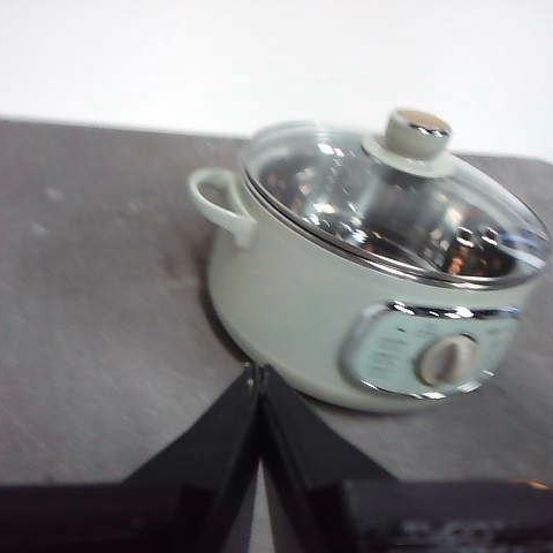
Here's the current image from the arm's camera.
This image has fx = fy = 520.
1. Relative to the TCP, is the pot at <365, 312> off to the right?
[a] No
[b] Yes
b
2. How far ahead, along the approach direction, is the pot at <365, 312> from the gripper fingers?
[a] 36 cm
[b] 9 cm
[c] 73 cm
[d] 18 cm
d
